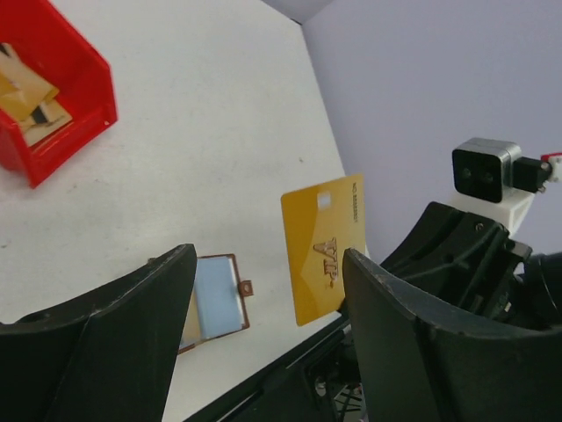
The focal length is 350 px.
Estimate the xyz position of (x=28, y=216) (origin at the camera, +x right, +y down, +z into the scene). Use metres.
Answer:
(-0.228, 0.002, 0.311)

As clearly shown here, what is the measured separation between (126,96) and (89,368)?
42.5cm

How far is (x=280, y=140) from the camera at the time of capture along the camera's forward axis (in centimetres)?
66.7

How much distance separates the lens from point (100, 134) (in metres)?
0.386

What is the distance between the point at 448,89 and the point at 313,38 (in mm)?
382

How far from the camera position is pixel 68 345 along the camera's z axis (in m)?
0.062

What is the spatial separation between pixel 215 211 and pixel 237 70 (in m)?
0.289

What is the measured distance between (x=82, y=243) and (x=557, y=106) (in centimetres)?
79.1

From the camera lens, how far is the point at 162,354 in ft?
0.366

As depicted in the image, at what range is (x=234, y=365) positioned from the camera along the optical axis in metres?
0.440

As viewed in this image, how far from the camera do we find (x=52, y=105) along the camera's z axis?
1.132ft

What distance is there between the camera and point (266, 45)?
0.726 meters

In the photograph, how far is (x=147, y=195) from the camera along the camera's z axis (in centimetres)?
41.2

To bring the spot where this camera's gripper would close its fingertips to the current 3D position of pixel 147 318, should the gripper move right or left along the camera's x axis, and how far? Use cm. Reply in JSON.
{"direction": "left", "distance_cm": 3.3}

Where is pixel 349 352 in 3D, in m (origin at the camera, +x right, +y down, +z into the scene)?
(0.120, 0.234, 0.583)

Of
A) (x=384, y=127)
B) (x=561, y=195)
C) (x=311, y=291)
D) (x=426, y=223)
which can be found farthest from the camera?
(x=384, y=127)

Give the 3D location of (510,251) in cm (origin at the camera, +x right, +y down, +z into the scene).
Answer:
(15.9, 2.5, 23.4)

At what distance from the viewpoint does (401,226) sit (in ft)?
2.667

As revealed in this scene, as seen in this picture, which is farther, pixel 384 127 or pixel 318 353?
pixel 384 127

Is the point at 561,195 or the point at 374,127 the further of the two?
the point at 374,127

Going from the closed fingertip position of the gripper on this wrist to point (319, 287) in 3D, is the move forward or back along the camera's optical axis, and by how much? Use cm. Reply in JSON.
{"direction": "forward", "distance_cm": 5.5}

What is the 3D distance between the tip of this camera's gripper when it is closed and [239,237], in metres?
0.366

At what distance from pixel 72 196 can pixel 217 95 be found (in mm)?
298

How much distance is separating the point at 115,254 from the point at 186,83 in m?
0.282

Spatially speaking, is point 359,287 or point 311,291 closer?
point 359,287

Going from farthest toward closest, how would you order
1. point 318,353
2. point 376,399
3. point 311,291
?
1. point 318,353
2. point 311,291
3. point 376,399

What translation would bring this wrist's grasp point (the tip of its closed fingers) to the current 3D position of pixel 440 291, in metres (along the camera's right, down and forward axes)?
(0.115, 0.035, 0.086)
